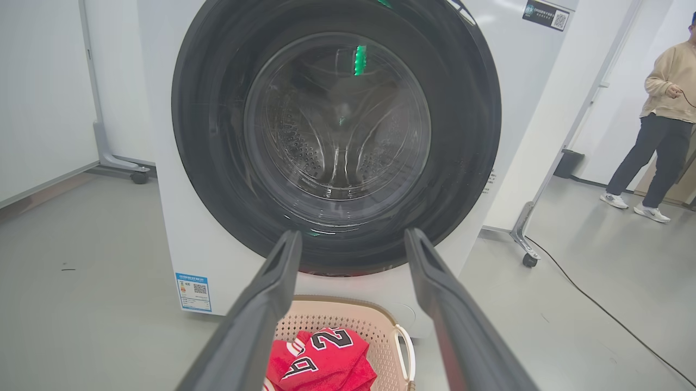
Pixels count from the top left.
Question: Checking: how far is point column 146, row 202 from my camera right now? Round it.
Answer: Looks like 89 cm.

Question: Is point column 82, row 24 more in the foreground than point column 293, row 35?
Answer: no

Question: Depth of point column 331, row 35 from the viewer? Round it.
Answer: 32 cm from the camera.

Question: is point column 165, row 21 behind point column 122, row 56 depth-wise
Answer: no

